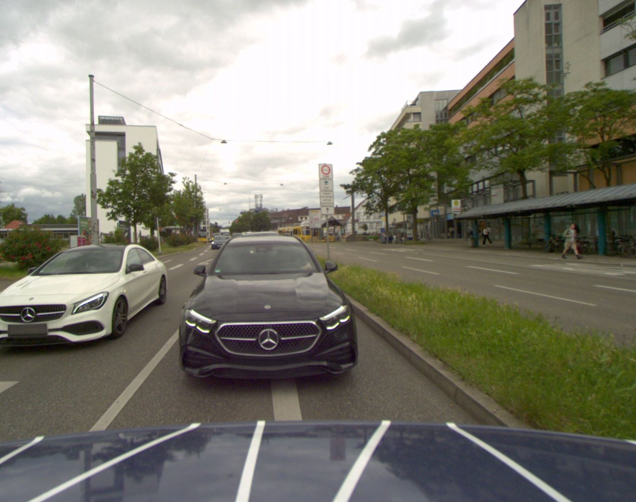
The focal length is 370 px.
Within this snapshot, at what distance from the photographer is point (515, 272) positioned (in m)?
17.0

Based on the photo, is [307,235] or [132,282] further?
[307,235]

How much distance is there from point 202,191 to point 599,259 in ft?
150

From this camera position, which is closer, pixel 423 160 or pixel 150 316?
pixel 150 316

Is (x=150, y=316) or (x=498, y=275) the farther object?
(x=498, y=275)

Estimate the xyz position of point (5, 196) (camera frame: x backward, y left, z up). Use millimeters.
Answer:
(-42680, 41386, 7163)

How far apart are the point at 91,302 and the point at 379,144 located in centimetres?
4196

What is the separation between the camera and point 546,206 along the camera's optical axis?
2423cm

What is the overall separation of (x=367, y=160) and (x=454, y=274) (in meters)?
32.9

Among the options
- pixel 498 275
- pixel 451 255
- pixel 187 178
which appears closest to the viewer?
pixel 498 275

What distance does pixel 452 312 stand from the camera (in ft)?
19.0

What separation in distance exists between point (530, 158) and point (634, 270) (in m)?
10.1

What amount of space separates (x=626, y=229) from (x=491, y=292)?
27.4m

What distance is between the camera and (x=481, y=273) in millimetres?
15946

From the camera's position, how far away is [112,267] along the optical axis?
21.3 ft

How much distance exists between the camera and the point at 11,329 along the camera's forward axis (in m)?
4.38

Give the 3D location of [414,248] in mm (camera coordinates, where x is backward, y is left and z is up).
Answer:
(-34681, -8104, 234)

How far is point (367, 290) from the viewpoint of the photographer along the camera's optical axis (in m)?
8.55

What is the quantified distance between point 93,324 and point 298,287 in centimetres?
284

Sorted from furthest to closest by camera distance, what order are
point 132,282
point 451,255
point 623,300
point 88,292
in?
point 451,255 > point 623,300 > point 132,282 > point 88,292

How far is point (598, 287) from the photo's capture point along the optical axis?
12882 mm

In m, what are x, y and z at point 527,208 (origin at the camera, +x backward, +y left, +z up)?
(-25.53, -12.74, 2.73)

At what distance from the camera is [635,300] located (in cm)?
1065
